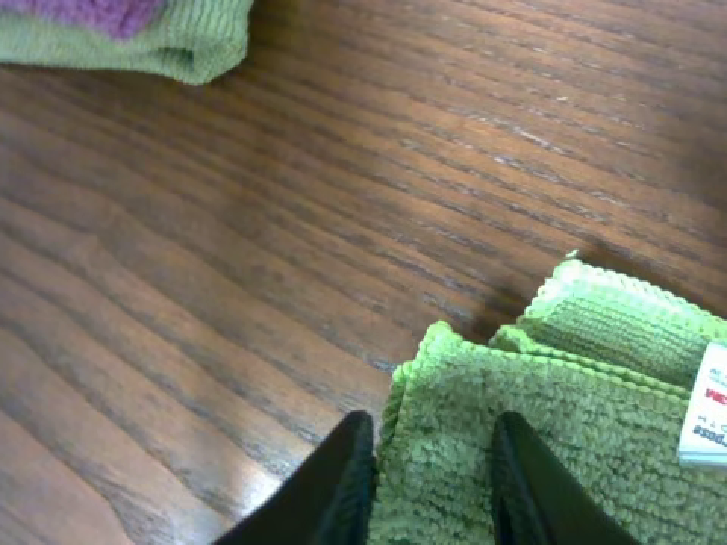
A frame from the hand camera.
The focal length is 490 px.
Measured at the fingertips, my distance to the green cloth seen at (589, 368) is 3.5cm.
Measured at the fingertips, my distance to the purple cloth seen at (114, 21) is 10.9cm.
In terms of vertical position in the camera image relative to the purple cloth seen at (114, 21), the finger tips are further down.
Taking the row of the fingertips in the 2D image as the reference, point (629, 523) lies below it.
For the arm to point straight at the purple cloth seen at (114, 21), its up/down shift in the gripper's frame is 7.6cm up.
